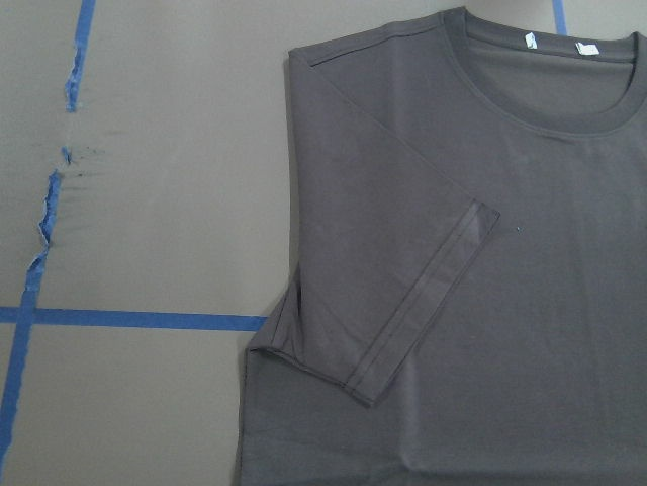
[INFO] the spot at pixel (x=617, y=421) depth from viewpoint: 12.8 inches
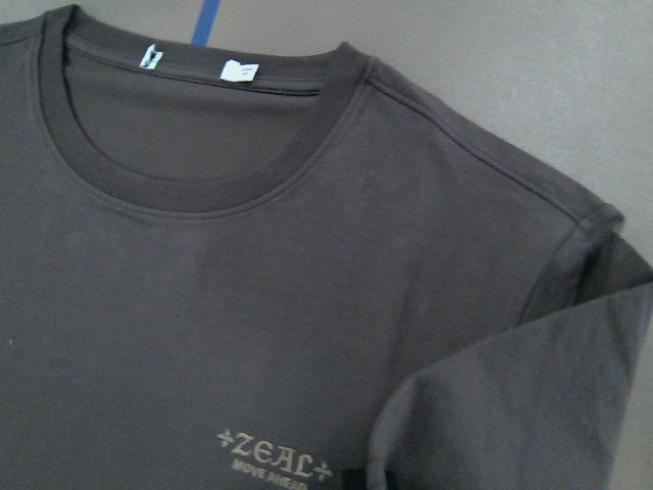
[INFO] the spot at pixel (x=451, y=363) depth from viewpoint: 8.3 inches
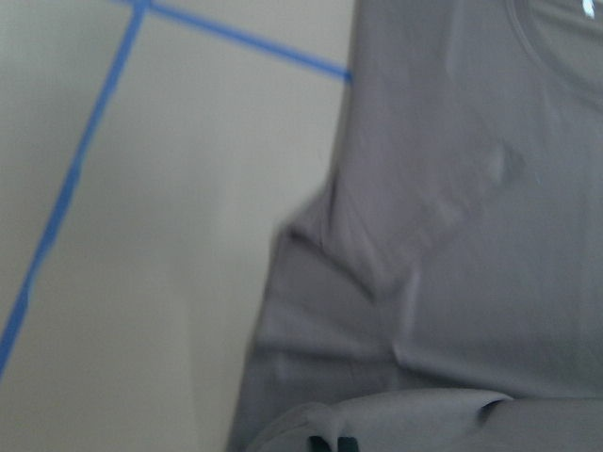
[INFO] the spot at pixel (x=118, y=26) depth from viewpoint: 13.3 inches
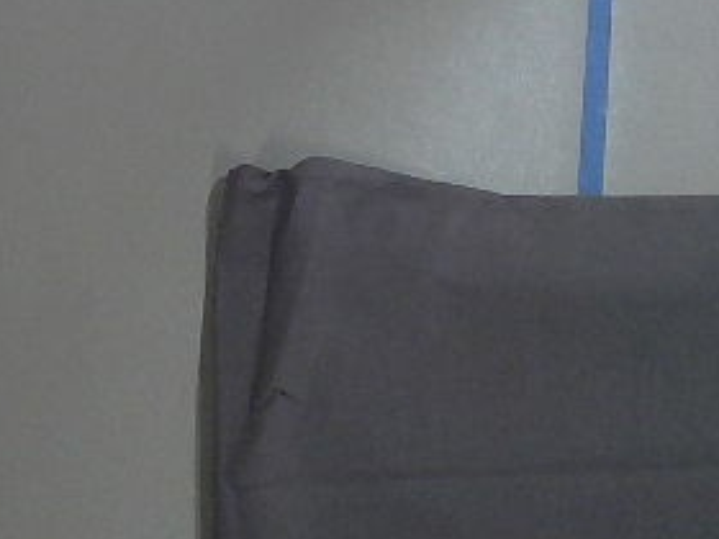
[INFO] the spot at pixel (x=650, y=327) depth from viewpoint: 17.3 inches
